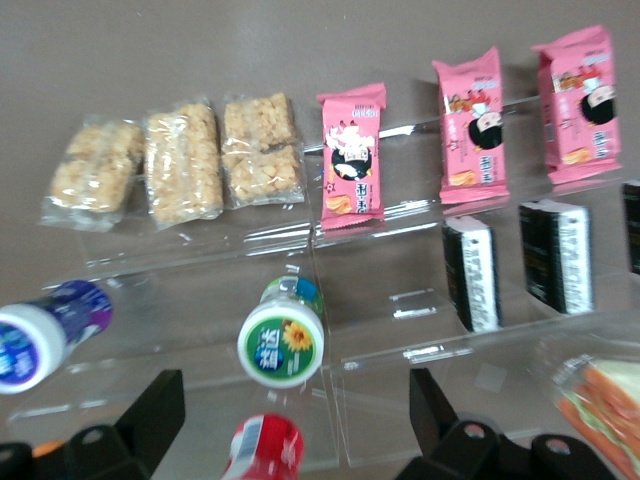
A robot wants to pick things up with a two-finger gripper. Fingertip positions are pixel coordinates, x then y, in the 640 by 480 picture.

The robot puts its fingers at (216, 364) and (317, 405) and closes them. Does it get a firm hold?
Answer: No

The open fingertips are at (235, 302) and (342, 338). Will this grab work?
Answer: Yes

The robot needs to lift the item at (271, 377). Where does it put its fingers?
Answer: [[233, 315], [338, 346]]

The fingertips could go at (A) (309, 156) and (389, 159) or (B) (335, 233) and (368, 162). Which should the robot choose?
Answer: A

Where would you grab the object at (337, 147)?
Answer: [[312, 166], [386, 163]]

